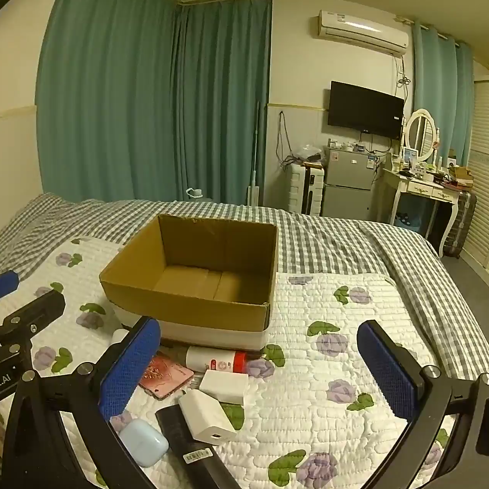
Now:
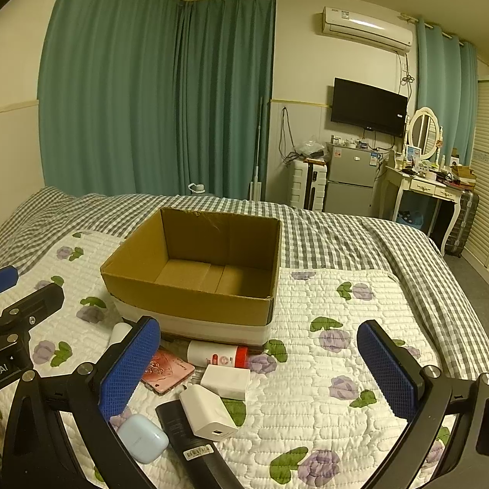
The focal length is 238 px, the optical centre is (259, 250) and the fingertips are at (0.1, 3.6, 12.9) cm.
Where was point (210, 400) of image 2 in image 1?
[209, 405]
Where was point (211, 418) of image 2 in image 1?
[210, 423]
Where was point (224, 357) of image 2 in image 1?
[222, 363]
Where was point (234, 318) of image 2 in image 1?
[232, 324]
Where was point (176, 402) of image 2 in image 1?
[175, 407]
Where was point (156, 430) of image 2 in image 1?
[156, 434]
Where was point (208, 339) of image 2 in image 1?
[207, 344]
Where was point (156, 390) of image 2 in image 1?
[155, 395]
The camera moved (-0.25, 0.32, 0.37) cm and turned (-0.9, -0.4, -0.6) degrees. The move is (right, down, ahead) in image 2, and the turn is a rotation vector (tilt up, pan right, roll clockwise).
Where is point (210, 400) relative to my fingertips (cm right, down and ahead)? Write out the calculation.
Same point in image 1: (209, 405)
Lens distortion: too large to triangulate
Estimated depth: about 19.4 cm
Right of the camera: about -4.8 cm
Down from the camera: about 14.6 cm
Offset = (right, down, depth) - fingertips = (-4.8, 14.6, 19.4) - (0.1, 3.6, 12.9) = (-4.9, 11.0, 6.5) cm
Between the fingers? no
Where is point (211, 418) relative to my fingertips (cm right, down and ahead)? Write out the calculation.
Same point in image 1: (210, 423)
Lens distortion: too large to triangulate
Estimated depth: about 16.7 cm
Right of the camera: about -4.2 cm
Down from the camera: about 14.8 cm
Offset = (right, down, depth) - fingertips = (-4.2, 14.8, 16.7) - (0.1, 3.6, 12.9) = (-4.3, 11.2, 3.8) cm
Between the fingers? no
